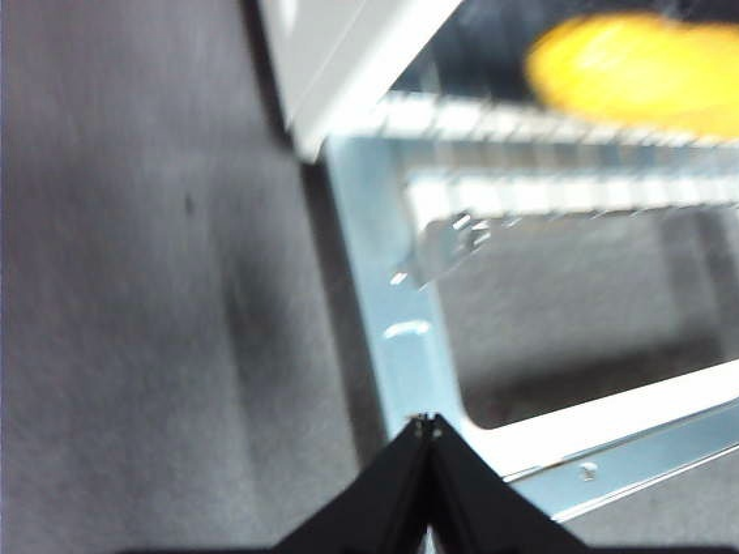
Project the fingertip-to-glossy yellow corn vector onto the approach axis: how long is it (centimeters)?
15.2
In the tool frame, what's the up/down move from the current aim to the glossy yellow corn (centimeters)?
7.6 up
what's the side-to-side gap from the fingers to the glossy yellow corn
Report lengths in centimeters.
11.4 right
